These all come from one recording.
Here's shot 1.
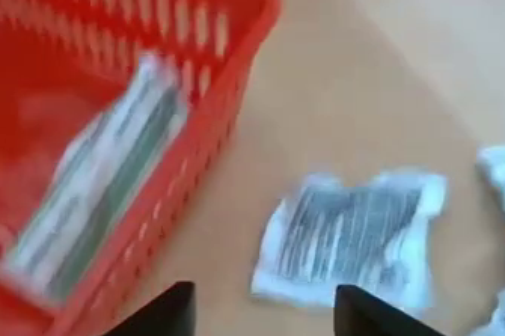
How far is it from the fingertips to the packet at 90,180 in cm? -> approximately 7.3 centimeters
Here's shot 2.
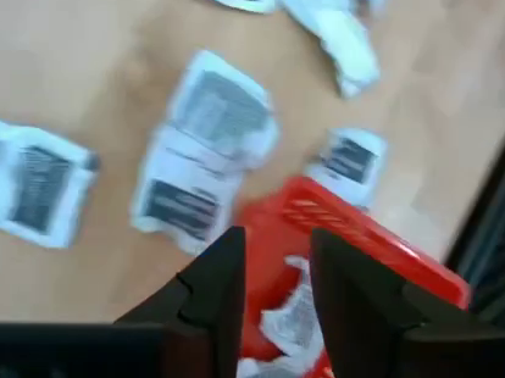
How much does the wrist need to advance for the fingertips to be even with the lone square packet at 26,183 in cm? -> approximately 6.7 centimeters
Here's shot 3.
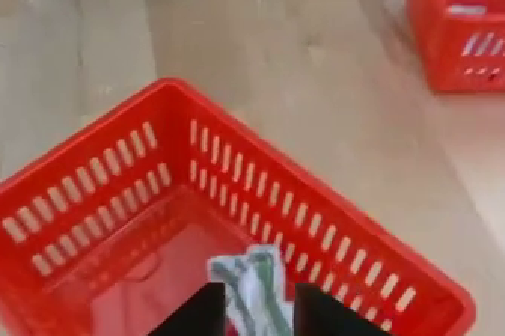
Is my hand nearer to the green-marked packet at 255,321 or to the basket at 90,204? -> the green-marked packet
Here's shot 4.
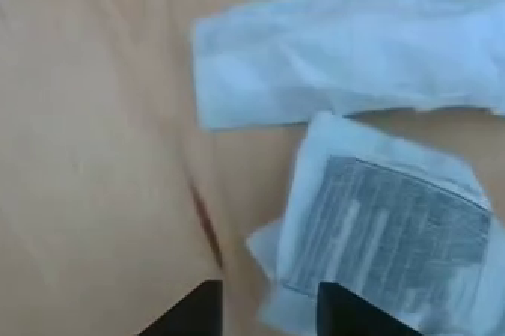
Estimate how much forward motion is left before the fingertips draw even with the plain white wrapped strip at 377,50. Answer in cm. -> approximately 3.4 centimeters
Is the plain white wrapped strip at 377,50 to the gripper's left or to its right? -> right
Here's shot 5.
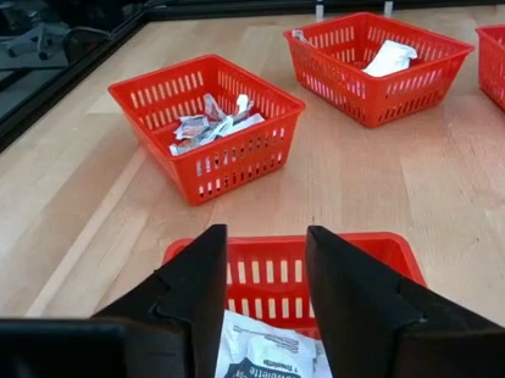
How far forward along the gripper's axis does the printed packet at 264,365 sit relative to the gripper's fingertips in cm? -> approximately 4.1 centimeters
